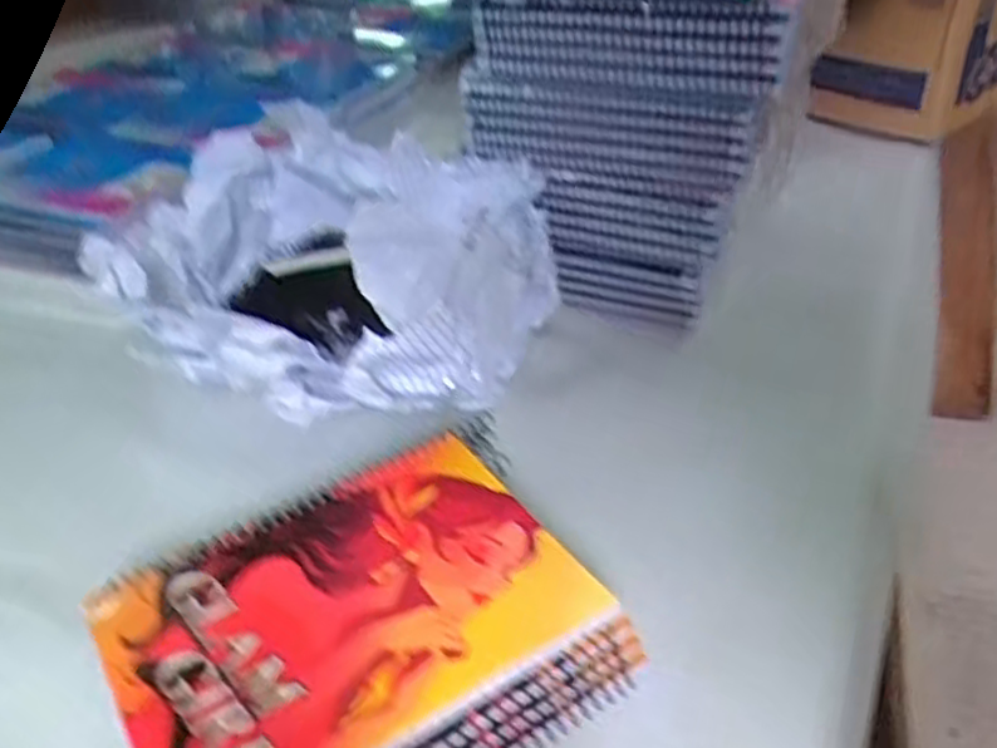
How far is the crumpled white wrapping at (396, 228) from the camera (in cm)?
58.8
